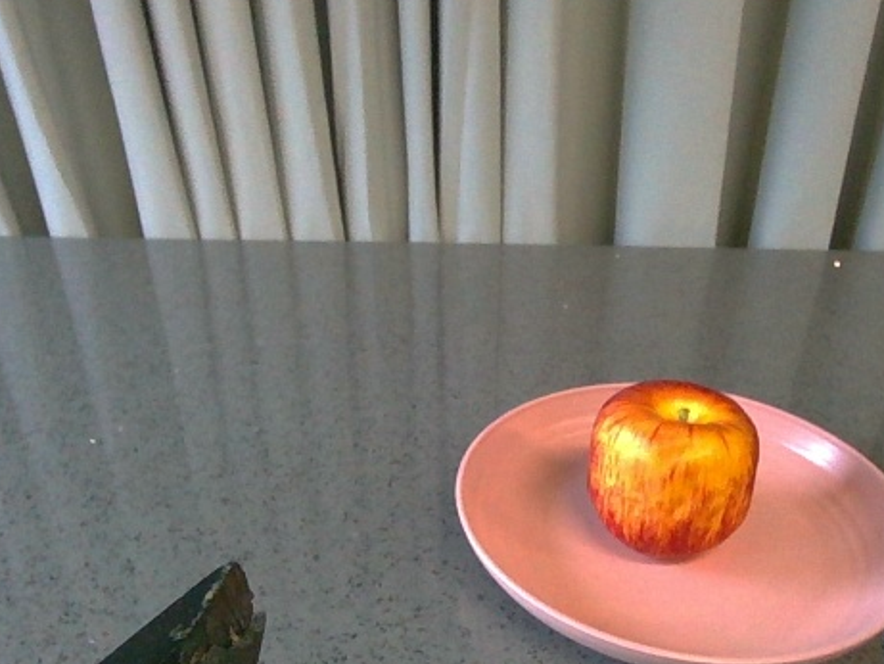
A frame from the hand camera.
the apple physical width (centimeters): 6.7
